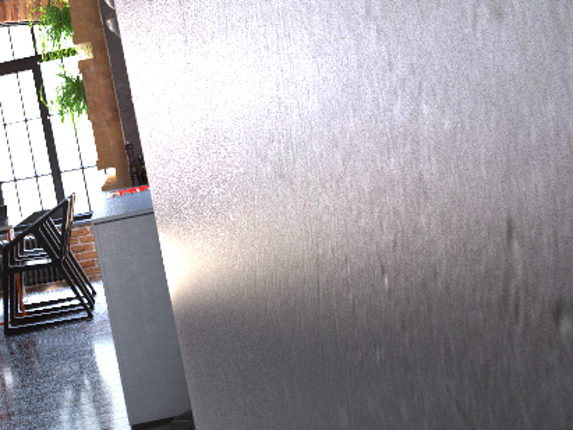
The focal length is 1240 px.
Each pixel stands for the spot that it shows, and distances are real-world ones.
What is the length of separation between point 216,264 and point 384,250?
1.88 ft

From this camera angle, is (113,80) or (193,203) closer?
(193,203)

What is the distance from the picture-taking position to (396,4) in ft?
0.65

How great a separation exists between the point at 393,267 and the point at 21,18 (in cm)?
1100

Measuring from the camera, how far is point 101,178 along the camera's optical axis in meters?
48.0

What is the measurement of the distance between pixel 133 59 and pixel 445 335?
6.06 ft

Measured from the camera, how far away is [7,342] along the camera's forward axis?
795 cm

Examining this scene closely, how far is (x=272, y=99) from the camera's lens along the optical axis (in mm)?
372

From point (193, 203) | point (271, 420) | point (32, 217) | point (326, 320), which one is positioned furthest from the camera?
point (32, 217)

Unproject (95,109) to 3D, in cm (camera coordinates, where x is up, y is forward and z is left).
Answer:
(68, 791, 123)

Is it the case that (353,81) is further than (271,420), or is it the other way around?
(271,420)

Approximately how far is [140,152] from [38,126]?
40712 mm

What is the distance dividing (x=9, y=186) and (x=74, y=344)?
4105cm

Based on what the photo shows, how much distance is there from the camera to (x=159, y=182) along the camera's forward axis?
6.05 feet

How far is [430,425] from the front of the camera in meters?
0.24

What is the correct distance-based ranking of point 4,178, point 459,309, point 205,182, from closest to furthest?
point 459,309 < point 205,182 < point 4,178

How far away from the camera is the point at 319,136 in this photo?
0.30m

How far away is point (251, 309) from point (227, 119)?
0.11 meters

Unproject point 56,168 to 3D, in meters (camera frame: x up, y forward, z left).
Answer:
(0.42, 11.07, 2.08)

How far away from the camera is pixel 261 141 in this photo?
1.39 ft

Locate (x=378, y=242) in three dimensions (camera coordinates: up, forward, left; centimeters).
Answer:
(-1, 25, -2)

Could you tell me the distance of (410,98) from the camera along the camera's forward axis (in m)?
0.20

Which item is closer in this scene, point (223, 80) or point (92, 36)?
point (223, 80)
